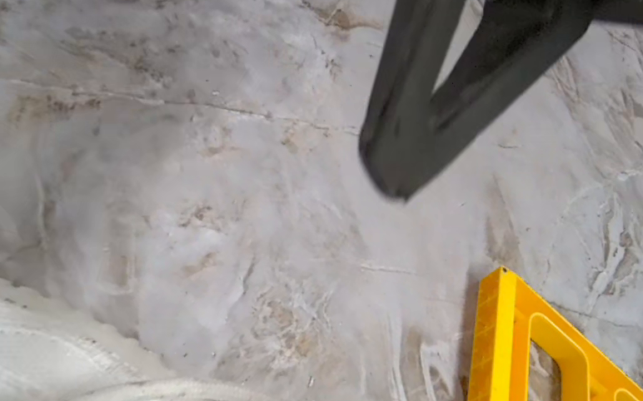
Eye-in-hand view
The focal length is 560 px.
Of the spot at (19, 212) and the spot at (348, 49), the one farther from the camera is the spot at (348, 49).
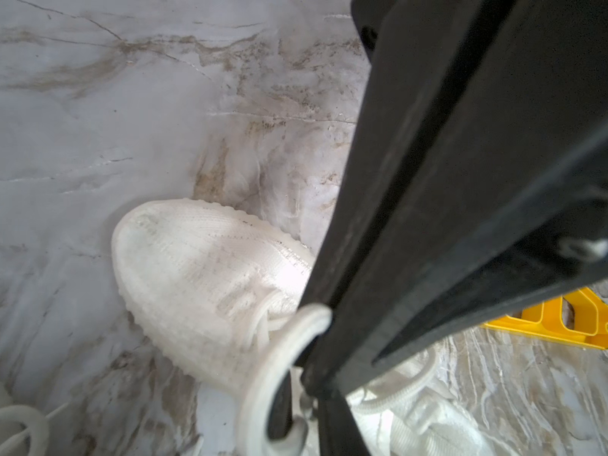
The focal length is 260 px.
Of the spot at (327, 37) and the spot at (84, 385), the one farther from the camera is the spot at (327, 37).
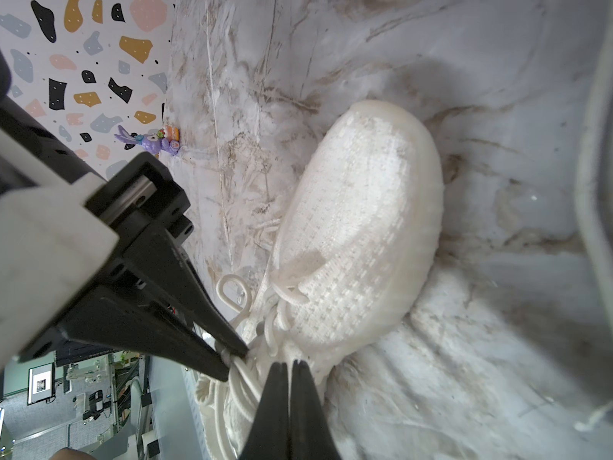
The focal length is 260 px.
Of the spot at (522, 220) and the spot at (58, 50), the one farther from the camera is the spot at (58, 50).
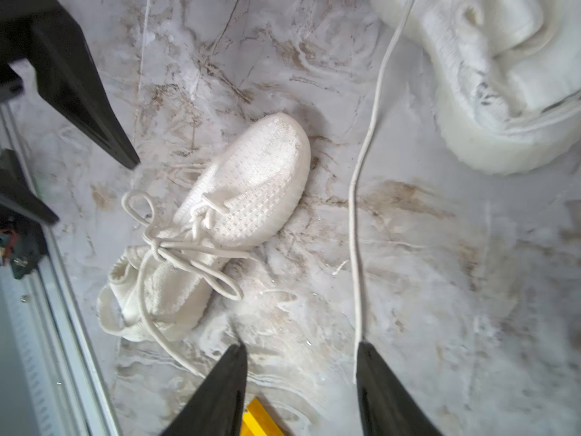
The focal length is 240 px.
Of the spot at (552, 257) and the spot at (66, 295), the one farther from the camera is the spot at (66, 295).
